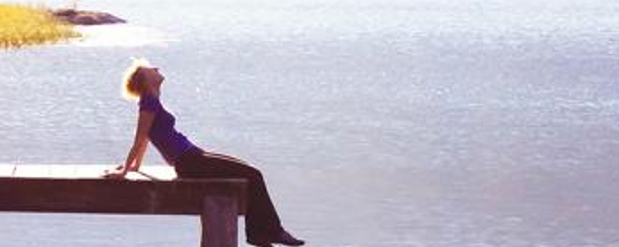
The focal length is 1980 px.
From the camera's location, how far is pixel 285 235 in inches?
985

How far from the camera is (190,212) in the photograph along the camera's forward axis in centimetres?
2392

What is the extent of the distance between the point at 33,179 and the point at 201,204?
2039 mm

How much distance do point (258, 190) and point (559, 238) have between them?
354 inches

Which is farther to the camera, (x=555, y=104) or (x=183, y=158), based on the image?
(x=555, y=104)

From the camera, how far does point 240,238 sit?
30.3m

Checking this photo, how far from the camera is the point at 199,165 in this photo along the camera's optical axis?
78.7 ft

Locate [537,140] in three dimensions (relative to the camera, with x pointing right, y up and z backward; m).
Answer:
(5.79, -0.43, -50.41)

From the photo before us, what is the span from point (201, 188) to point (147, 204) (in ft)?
2.20

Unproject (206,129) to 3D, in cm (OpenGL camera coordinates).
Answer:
(-273, -17, -5263)

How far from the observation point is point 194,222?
107 ft

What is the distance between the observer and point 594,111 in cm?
6032

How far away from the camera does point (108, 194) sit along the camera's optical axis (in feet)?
77.5

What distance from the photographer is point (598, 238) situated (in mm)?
32312

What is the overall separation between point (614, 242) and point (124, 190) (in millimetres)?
10999

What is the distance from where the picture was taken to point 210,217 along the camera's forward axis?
79.8 ft

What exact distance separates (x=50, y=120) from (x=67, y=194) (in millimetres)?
29719

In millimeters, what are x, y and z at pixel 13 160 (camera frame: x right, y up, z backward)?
(-6399, -793, -42873)

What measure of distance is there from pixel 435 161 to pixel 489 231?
11.8 meters
